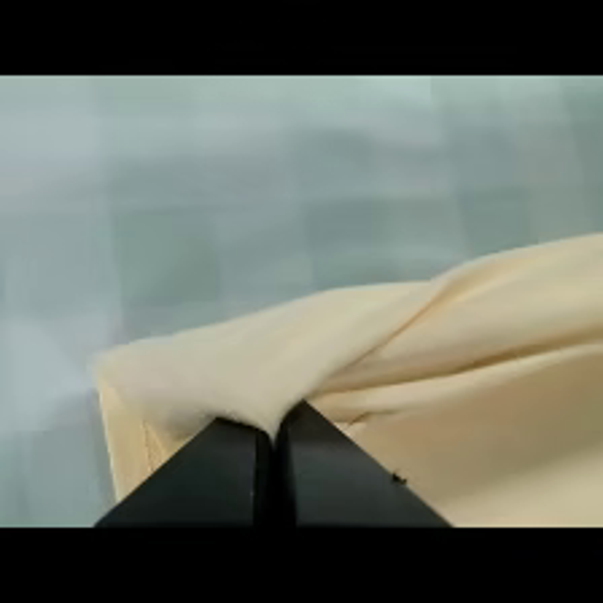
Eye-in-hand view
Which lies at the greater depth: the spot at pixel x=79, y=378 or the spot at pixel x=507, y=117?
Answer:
The spot at pixel x=507, y=117.
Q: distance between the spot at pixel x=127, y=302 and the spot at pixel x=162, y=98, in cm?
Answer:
8.7 cm.
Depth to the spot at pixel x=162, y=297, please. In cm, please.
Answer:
24.4 cm.
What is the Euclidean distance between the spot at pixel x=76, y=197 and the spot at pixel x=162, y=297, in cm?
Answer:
4.9 cm.
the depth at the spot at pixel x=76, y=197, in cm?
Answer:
24.3 cm.
